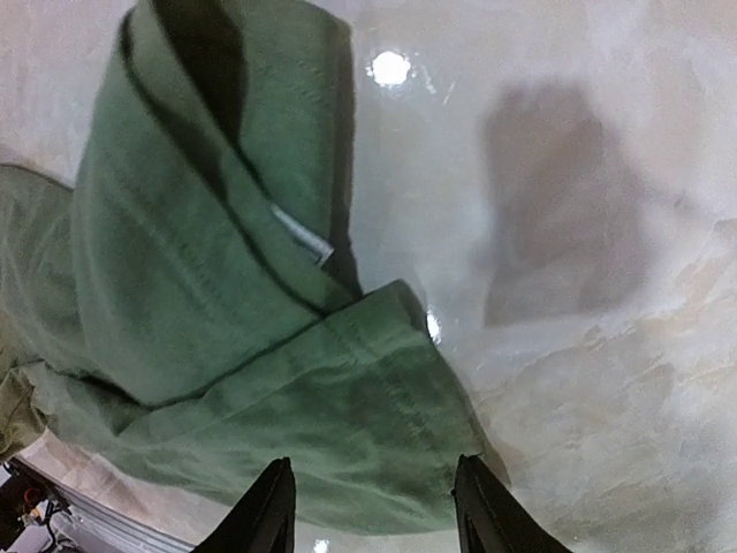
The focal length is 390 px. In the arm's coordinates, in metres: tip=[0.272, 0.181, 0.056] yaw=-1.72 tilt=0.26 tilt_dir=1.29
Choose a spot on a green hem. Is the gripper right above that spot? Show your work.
Green hem: pixel (347, 427)
Going straight down, the gripper lands at: (404, 383)
Gap right in the picture ~ -0.019 m
Gap up in the picture ~ -0.017 m
Picture right, in the arm's axes = (cos(yaw), sin(yaw)) = (cos(-1.72), sin(-1.72)) = (-0.149, -0.989)
Picture up, in the arm's axes = (-sin(yaw), cos(yaw)) = (0.989, -0.149)
Move = gap right * picture right + gap up * picture up = -0.019 * (-0.149, -0.989) + (-0.017) * (0.989, -0.149) = (-0.014, 0.021) m
Goal = tip + move = (0.272, 0.181) + (-0.014, 0.021) = (0.258, 0.202) m
Length of the move = sqrt((-0.014)**2 + 0.021**2) = 0.025 m
Lined up (within 0.02 m)? 0.025 >= 0.02, so no
